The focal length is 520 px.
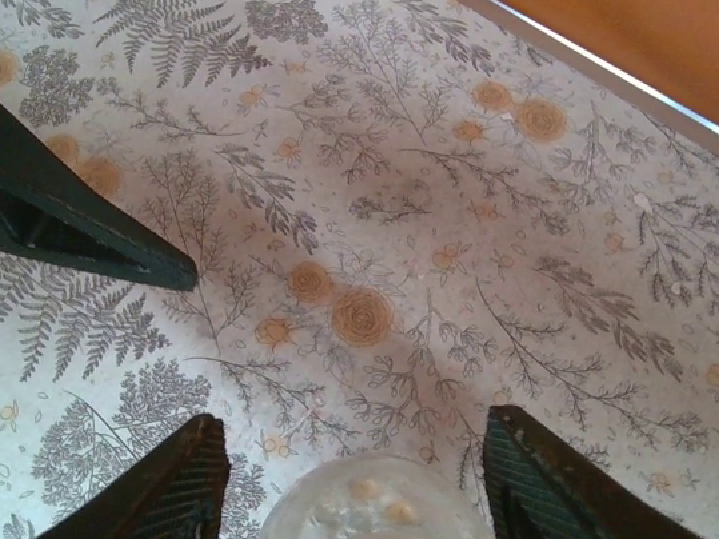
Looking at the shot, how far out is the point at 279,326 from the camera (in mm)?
325

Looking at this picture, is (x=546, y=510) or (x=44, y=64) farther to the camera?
(x=44, y=64)

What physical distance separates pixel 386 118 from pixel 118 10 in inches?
9.92

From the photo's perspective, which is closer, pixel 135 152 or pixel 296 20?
pixel 135 152

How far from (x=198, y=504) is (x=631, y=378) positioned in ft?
0.995

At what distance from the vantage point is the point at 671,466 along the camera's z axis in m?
0.297

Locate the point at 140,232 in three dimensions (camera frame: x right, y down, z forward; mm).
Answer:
(-58, -10, 136)

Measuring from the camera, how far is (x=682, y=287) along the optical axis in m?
0.339

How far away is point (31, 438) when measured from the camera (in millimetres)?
296

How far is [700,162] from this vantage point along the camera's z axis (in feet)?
1.238

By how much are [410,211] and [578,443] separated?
17.6 cm

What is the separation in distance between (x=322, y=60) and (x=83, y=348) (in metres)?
0.273

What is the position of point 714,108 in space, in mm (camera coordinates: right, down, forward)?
(277, -126, 407)

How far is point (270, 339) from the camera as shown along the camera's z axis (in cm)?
32.1

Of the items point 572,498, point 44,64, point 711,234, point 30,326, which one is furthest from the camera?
point 44,64

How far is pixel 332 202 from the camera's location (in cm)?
36.0

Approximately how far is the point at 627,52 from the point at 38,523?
0.522 metres

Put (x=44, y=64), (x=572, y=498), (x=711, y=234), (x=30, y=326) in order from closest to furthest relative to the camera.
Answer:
(x=572, y=498) < (x=30, y=326) < (x=711, y=234) < (x=44, y=64)

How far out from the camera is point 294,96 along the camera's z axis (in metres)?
0.395

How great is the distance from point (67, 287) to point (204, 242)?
92 millimetres

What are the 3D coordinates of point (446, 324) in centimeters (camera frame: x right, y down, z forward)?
(5.4, 3.4, 32.7)

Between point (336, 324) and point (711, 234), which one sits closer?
point (336, 324)

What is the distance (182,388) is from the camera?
0.309 m
